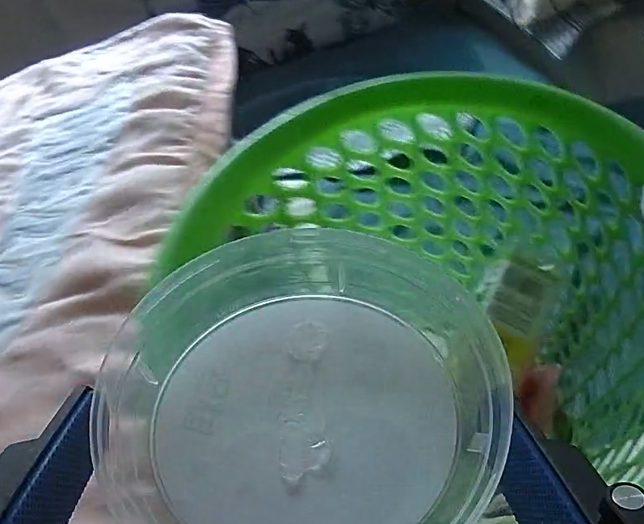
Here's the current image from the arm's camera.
Work out how far point (299, 82) is from the camera's viewpoint. [cm]

96.0

Say the depth of point (437, 37). [cm]

101.1

how far away is point (299, 82) from point (44, 479)
[cm]

97.3

How far is point (387, 29) from where the picture was taken (cm)?

107.3

